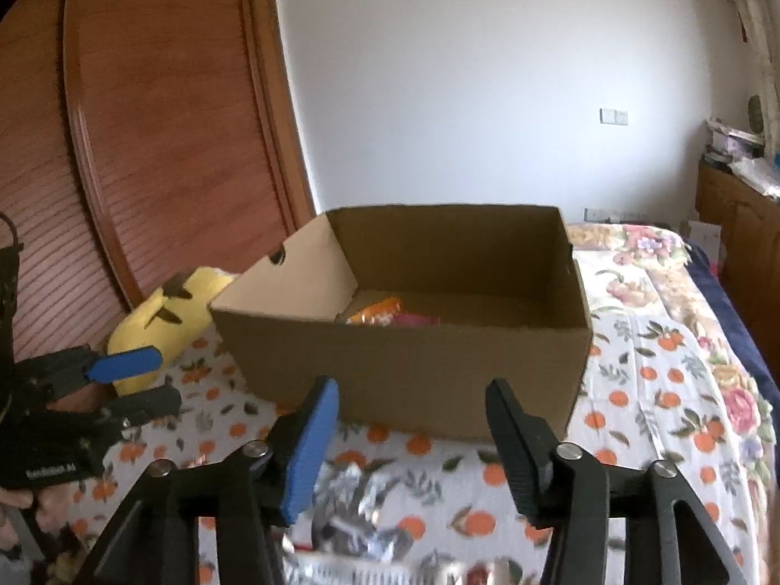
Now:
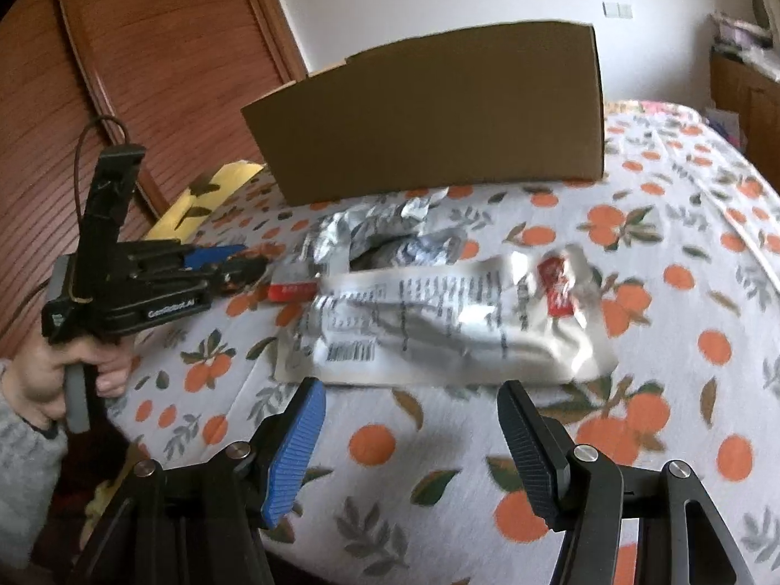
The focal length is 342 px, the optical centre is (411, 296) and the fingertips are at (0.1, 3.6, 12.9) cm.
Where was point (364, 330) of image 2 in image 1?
out of view
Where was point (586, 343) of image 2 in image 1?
out of view
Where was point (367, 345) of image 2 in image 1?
out of view
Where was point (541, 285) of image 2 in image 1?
out of view
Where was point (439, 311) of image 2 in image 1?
out of view
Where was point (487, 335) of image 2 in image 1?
out of view
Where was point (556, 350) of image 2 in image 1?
out of view
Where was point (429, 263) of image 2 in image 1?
[378, 556]
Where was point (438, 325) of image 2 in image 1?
out of view
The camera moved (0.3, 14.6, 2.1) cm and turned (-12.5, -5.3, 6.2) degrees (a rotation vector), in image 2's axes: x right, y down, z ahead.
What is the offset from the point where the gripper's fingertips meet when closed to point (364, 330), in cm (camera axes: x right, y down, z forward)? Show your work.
Match in image 1: out of view, so can't triangulate
Depth ≈ 16.6 cm
Right of the camera = (x − centre x) × depth / focal length = (364 − 411) × 16.6 / 342 = -2.3 cm
Down from the camera = (y − centre y) × depth / focal length = (330 − 296) × 16.6 / 342 = 1.7 cm
From the fingertips = (right, down, depth) − fingertips = (-2.3, 1.7, 16.6) − (0.1, 3.6, 12.9) = (-2.4, -1.9, 3.7) cm
Between the fingers? no
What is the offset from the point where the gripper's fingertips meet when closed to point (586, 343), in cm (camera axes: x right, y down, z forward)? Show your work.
Match in image 1: out of view, so can't triangulate
Depth ≈ 13.5 cm
Right of the camera ≈ 7.7 cm
Down from the camera ≈ 2.1 cm
From the fingertips = (right, down, depth) − fingertips = (7.7, 2.1, 13.5) − (0.1, 3.6, 12.9) = (7.6, -1.5, 0.6) cm
Between the fingers? no
